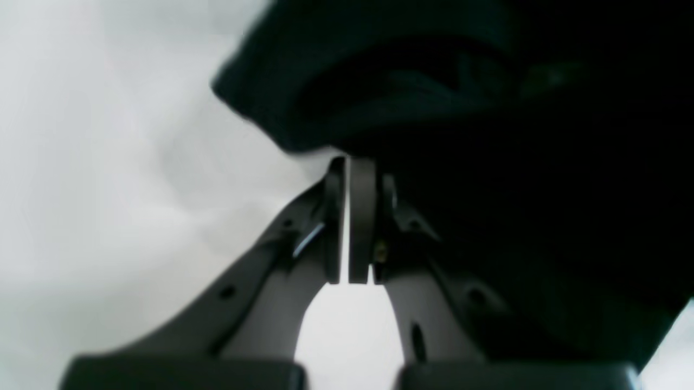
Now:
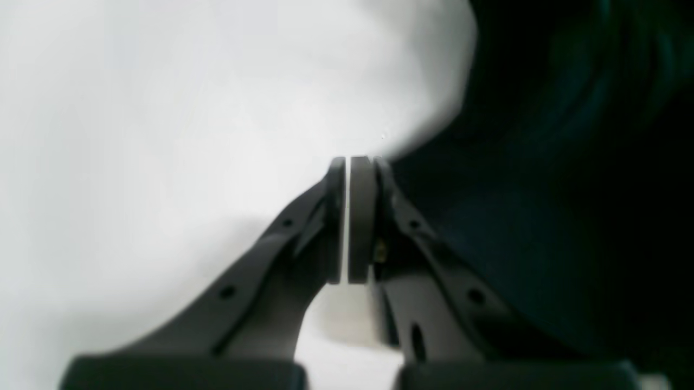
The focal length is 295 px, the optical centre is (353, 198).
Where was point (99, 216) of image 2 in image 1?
[139, 149]
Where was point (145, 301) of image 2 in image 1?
[191, 247]
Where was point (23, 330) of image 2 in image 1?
[35, 271]
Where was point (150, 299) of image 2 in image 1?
[197, 245]
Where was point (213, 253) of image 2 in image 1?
[275, 200]
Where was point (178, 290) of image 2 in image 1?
[231, 237]
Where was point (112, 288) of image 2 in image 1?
[151, 230]
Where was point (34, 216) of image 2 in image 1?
[57, 143]
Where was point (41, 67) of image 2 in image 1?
out of view
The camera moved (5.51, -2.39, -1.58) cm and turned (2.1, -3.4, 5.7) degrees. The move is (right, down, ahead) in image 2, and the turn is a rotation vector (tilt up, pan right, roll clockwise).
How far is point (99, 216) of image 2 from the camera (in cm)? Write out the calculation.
In image 1: (139, 149)
Lens distortion: small
With the camera's turn undone = (139, 149) rotated by (-2.1, 3.4, -5.7) degrees = (162, 181)
Shift in x = 162 - 99 = 63 px
Pixels from centre = 162 - 353 = -191 px
Depth = (focal length · move right - pixels from centre · move ahead) / shift = (295 · 5.51 - (-191) · (-1.58)) / 63 = (1625.45 - 301.78) / 63 = 1323.67 / 63 = 21.0 cm
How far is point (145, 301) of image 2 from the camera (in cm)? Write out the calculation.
In image 1: (191, 247)
Lens distortion: small
With the camera's turn undone = (191, 247) rotated by (-2.1, 3.4, -5.7) degrees = (218, 271)
Shift in x = 218 - 145 = 73 px
Pixels from centre = 218 - 353 = -135 px
Depth = (focal length · move right - pixels from centre · move ahead) / shift = (295 · 5.51 - (-135) · (-1.58)) / 73 = (1625.45 - 213.3) / 73 = 1412.15 / 73 = 19.3 cm
